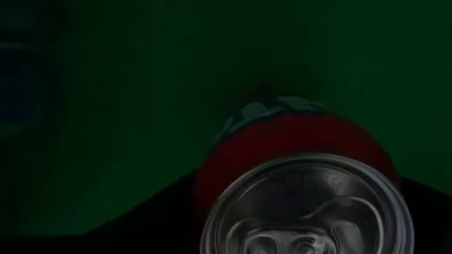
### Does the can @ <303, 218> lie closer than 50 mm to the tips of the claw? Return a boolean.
True

